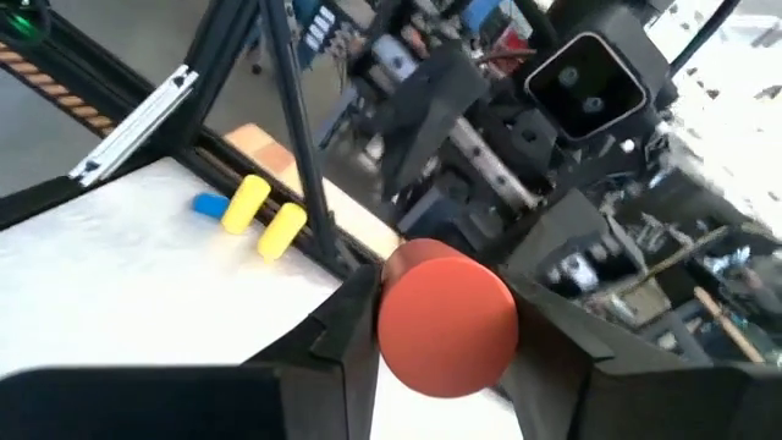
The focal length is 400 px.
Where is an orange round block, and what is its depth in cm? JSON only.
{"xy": [449, 317], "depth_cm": 8.1}
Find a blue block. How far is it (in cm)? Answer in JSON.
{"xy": [210, 203], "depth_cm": 42.2}
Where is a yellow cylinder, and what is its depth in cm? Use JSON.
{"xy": [251, 194], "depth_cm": 41.7}
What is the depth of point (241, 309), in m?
0.375
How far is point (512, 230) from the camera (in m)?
0.195
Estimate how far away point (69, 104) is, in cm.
41.2
